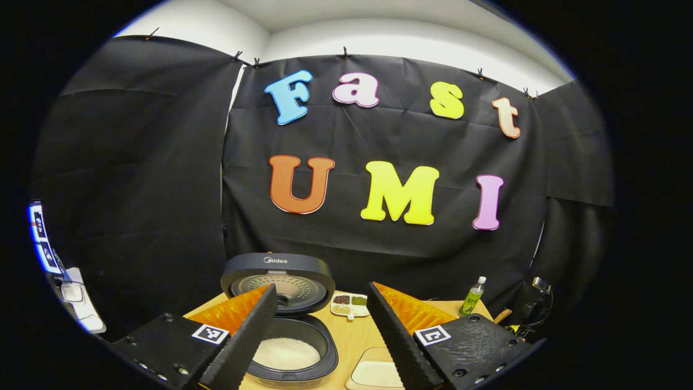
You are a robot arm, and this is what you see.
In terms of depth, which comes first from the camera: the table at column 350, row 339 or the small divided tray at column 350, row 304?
The table
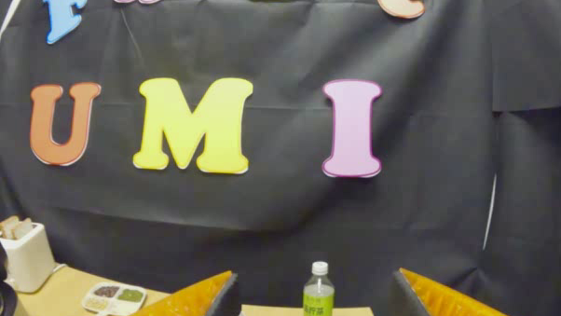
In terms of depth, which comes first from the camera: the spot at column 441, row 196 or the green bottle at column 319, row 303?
The green bottle at column 319, row 303
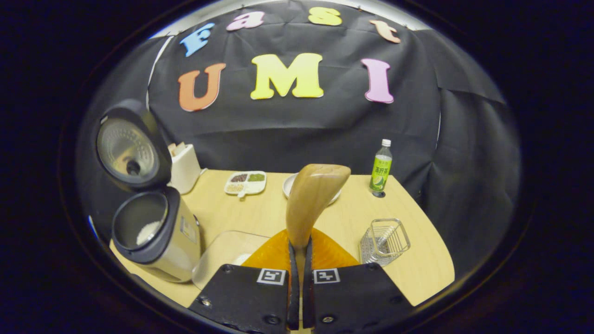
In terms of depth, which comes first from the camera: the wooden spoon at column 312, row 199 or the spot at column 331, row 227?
The wooden spoon at column 312, row 199
